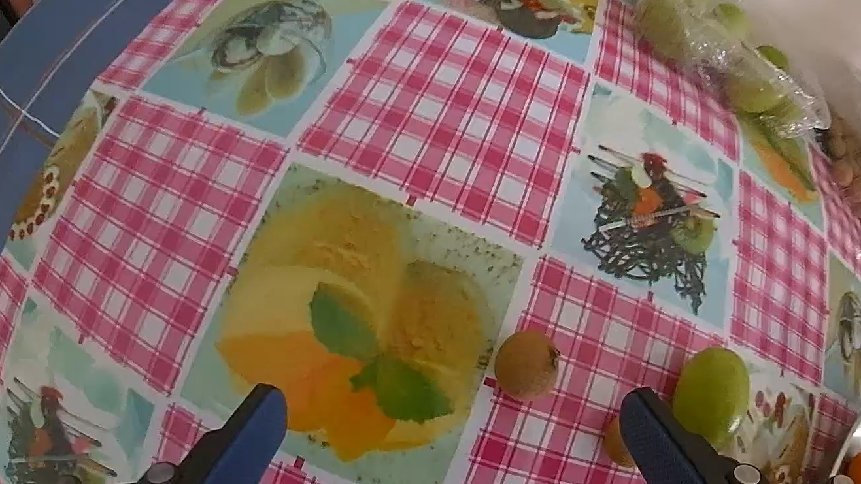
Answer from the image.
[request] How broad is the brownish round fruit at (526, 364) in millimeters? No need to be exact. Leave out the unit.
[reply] 25
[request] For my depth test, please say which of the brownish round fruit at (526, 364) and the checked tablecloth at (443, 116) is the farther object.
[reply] checked tablecloth
